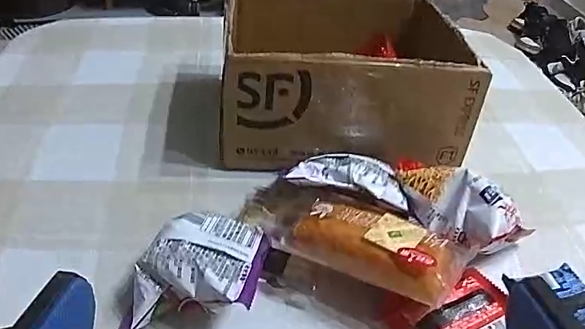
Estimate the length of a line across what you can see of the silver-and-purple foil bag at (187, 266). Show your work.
Real span ≈ 9.4 cm
Opposite edges: (135, 277), (269, 249)
Span in pixels = √((269 − 135)² + (277 − 249)²) = 137 px
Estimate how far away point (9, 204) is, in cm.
37.9
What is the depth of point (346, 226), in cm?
34.0
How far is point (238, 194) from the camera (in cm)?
42.6
